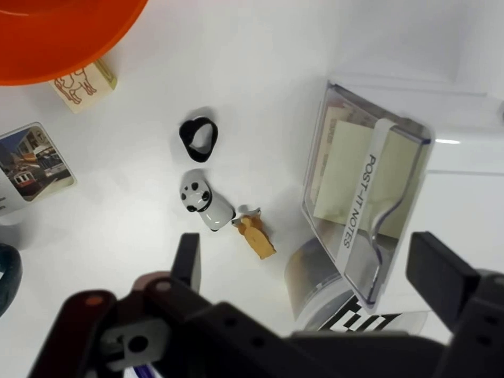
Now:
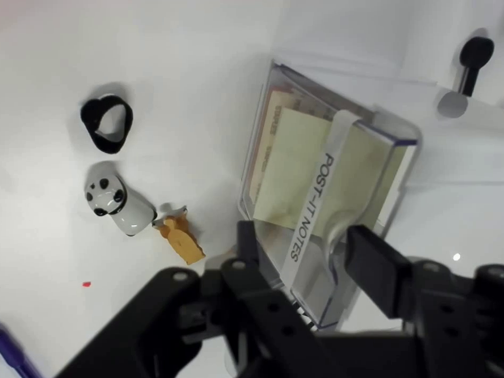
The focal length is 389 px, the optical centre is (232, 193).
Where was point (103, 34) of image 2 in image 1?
[197, 71]
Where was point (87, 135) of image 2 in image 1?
[183, 148]
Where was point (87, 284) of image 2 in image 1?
hidden
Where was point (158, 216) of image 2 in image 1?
[237, 215]
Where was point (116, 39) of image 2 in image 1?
[207, 74]
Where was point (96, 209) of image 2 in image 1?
[188, 206]
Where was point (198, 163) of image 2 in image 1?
[270, 171]
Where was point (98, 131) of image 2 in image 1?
[191, 145]
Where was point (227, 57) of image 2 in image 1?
[294, 82]
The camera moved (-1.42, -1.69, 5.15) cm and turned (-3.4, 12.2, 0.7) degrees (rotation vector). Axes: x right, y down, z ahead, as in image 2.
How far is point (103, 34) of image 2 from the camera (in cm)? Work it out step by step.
Match in image 1: (197, 71)
Lens distortion: small
Corrected for the turn = (197, 71) rotated by (3.4, -12.2, -0.7) degrees = (107, 40)
Shift in y = 40 - 34 = 6 px, too small to triangulate
Depth ≈ 21.1 cm
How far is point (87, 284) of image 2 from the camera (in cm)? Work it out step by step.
Match in image 1: hidden, so can't triangulate
Depth ≈ 30.0 cm
